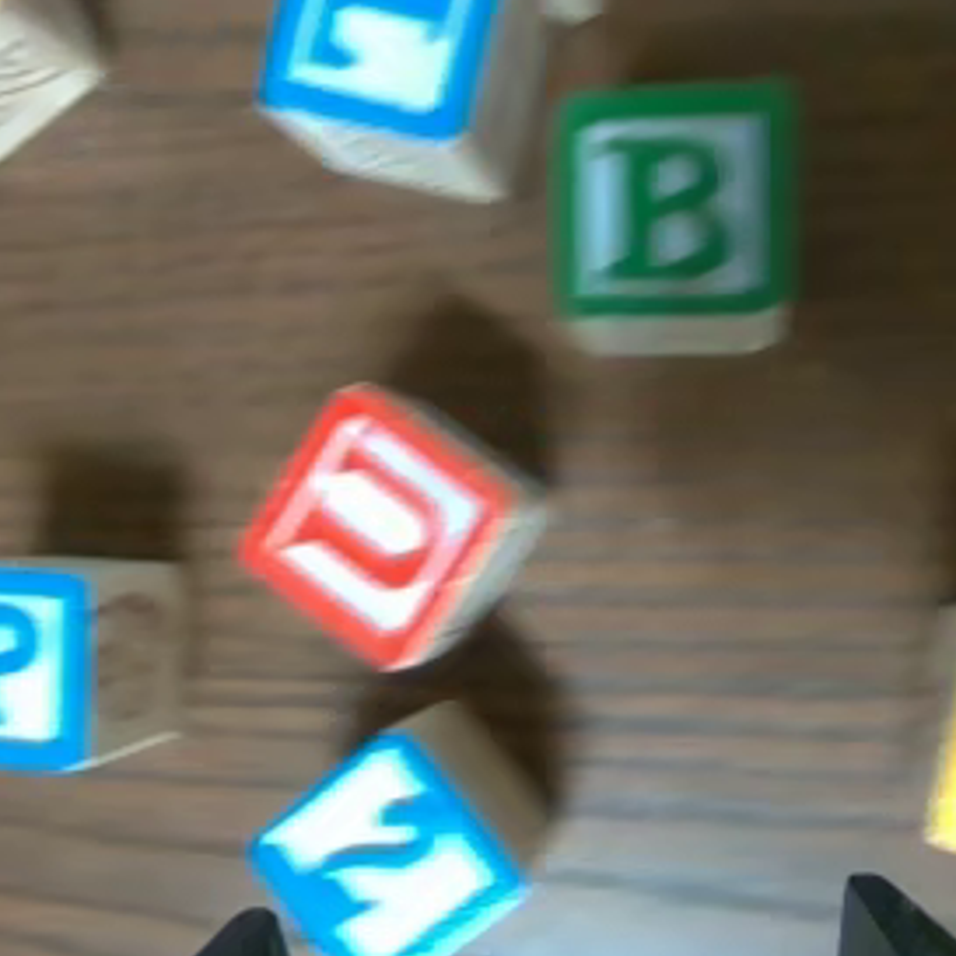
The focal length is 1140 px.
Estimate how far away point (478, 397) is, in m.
0.184
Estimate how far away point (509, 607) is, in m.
0.185
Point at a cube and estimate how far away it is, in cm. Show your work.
Position in the image: (674, 155)
Edges: (558, 218), (793, 218)
Size in pixels = 793 - 558 = 235 px
Real size ≈ 3.0 cm
Distance from the camera = focal length · real size / size in pixels = 1140 · 3.0 / 235 = 14.6 cm
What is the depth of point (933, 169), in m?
0.169
